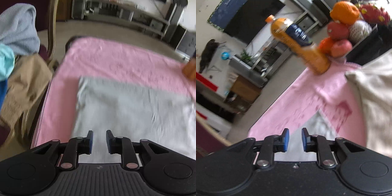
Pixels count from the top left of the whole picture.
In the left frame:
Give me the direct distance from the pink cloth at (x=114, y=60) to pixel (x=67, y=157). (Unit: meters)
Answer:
Roughly 0.380 meters.
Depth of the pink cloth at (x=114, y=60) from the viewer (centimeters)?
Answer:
Roughly 39.0 centimeters.
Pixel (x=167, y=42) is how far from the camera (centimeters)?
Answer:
Roughly 189.3 centimeters.
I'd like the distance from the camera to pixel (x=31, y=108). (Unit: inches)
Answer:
Roughly 8.6 inches.
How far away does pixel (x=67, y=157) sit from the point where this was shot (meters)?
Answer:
Roughly 0.062 meters.
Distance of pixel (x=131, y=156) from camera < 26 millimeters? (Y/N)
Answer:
N.
